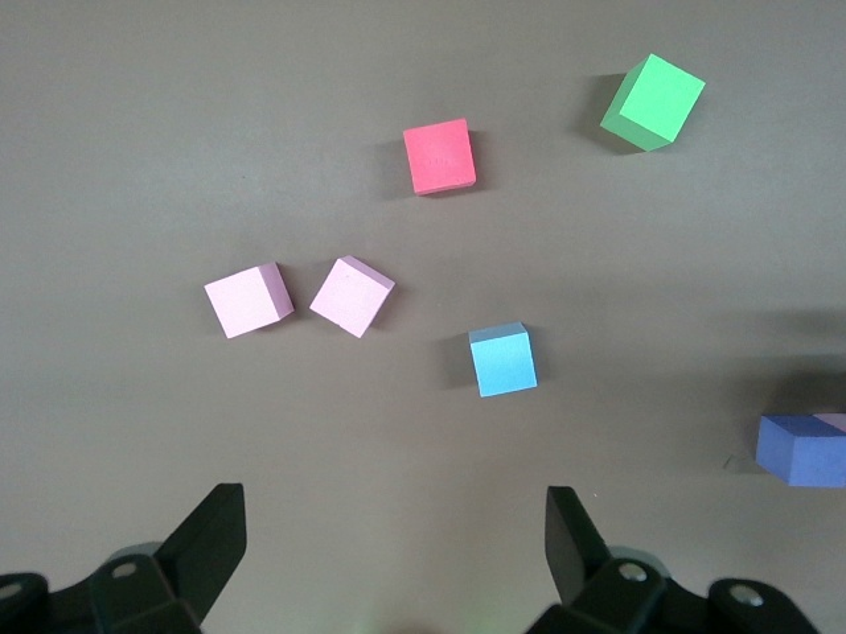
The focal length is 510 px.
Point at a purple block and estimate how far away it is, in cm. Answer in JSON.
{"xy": [251, 300], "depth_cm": 52.5}
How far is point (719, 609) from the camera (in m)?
0.094
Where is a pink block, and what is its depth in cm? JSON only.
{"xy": [439, 148], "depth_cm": 49.6}
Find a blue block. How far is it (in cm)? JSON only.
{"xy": [500, 349], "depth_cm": 52.9}
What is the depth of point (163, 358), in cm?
60.4
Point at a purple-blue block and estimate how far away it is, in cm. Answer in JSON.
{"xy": [800, 448], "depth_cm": 54.2}
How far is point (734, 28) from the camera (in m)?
0.523
